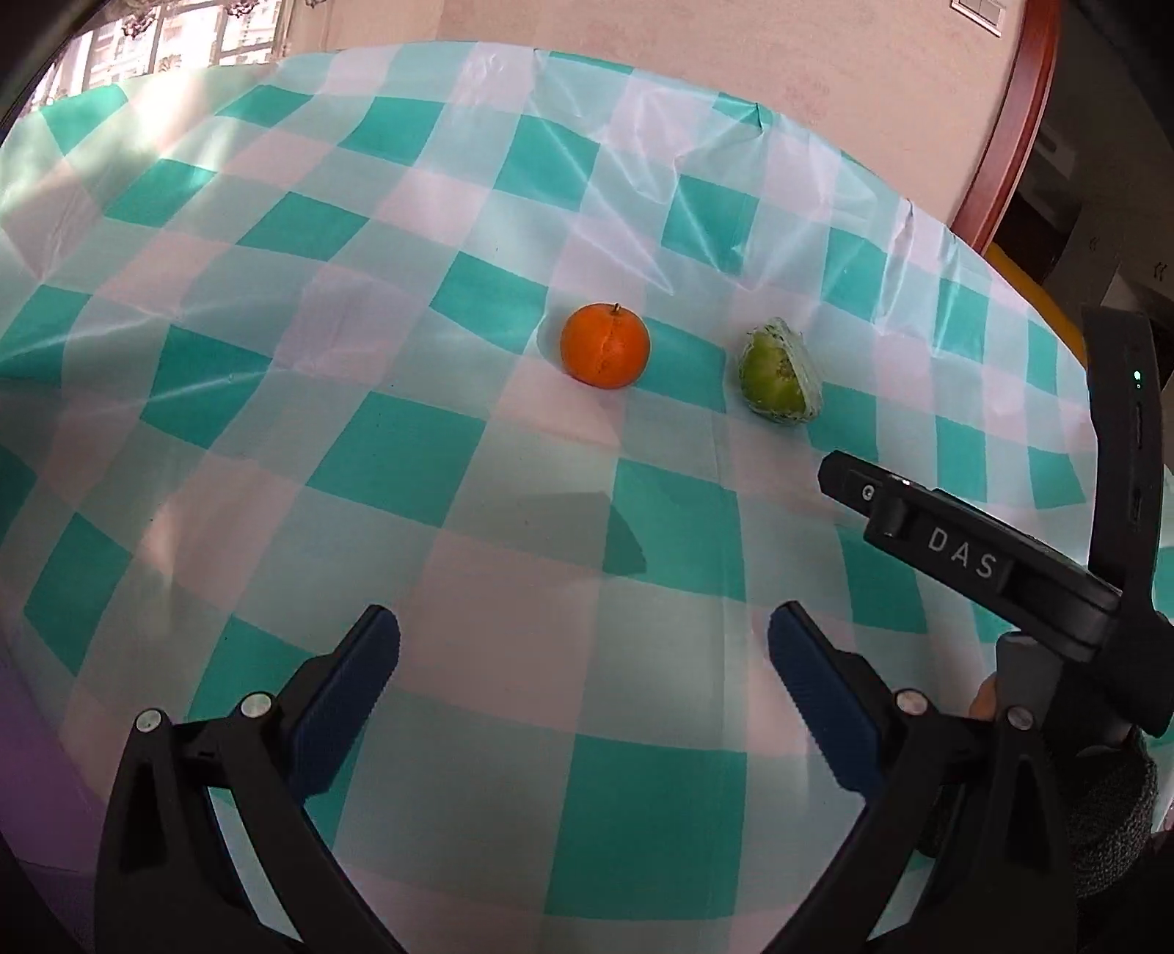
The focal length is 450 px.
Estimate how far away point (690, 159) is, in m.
0.232
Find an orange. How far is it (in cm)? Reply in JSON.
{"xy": [605, 346], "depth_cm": 20.2}
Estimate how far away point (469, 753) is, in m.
0.105
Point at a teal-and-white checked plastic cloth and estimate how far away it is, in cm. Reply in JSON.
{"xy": [287, 398], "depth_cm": 16.8}
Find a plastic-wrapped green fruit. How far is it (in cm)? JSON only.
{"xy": [776, 369], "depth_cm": 21.7}
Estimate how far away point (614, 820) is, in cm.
10.0
